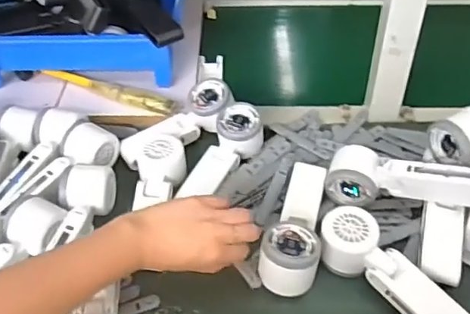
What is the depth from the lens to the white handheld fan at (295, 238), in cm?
55.8
